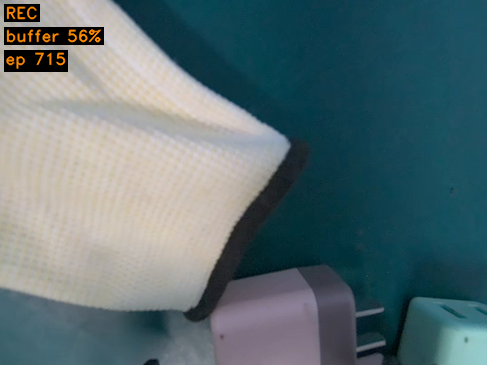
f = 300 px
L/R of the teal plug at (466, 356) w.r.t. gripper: right
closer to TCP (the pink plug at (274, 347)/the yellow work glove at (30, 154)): the pink plug
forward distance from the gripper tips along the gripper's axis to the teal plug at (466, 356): 0.9 cm
